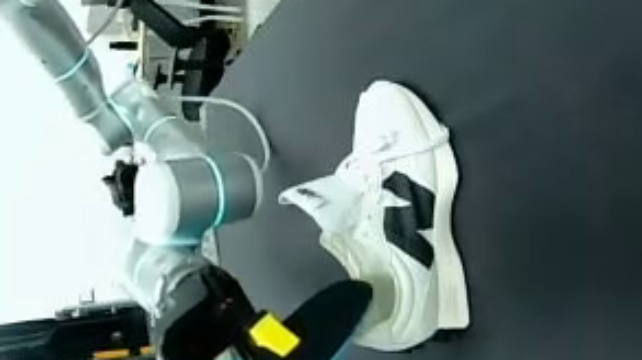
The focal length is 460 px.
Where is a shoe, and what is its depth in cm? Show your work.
Position in the image: (382, 211)
Edges: (352, 144), (450, 328)
Span in pixels = √((450 − 352)² + (328 − 144)²) = 208 px
Actual span ≈ 22.0 cm
Depth = focal length × actual span / span in pixels = 460 × 22.0 / 208 = 48.7 cm
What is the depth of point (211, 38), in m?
2.52
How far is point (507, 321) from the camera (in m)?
0.42
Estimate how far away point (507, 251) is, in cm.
42.2
